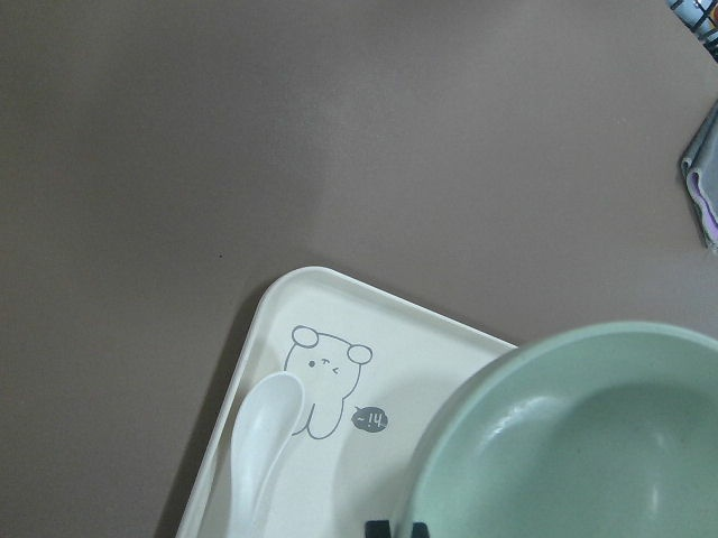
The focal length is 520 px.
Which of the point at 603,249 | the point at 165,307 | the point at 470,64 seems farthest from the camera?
the point at 603,249

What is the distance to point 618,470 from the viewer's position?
0.657 ft

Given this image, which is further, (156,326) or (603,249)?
(603,249)

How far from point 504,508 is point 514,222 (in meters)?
0.250

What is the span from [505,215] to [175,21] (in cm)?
25.7

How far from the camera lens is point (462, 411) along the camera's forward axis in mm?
178

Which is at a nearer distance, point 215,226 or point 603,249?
point 215,226

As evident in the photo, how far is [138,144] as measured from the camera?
0.837ft

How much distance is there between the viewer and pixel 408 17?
1.105 ft

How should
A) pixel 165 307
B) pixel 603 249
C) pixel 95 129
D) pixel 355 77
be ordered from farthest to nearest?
1. pixel 603 249
2. pixel 355 77
3. pixel 165 307
4. pixel 95 129

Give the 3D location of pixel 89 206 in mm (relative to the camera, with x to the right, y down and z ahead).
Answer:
(-127, -30, 245)

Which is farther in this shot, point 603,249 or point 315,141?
point 603,249

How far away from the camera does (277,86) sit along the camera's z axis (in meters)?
0.292

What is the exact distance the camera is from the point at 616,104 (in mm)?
463

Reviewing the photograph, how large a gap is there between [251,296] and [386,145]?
130mm

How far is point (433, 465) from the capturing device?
172 mm

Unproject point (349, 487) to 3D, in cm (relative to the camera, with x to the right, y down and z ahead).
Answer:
(-0.6, 13.7, 33.1)

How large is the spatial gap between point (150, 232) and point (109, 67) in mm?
80

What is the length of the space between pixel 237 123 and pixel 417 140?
0.124 m

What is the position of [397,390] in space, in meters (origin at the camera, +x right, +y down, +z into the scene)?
(0.026, 0.080, 0.348)

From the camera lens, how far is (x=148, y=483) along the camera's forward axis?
26.6 cm

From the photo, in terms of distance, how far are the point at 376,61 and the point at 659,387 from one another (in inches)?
9.50

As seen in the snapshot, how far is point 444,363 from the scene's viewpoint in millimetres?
369
